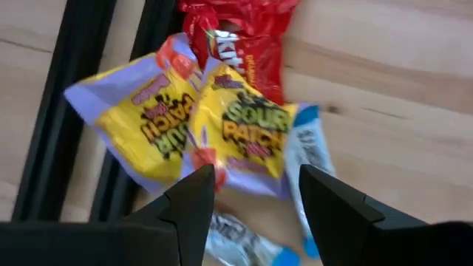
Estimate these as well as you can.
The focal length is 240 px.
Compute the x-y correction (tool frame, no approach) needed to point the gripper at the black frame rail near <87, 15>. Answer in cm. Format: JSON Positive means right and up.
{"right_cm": -11.3, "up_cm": 7.7}

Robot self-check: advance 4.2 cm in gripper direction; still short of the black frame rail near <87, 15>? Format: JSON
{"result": true}

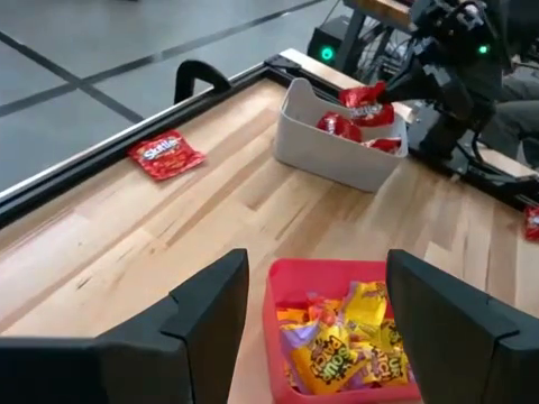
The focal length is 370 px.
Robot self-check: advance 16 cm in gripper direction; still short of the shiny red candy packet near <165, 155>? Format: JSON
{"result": true}

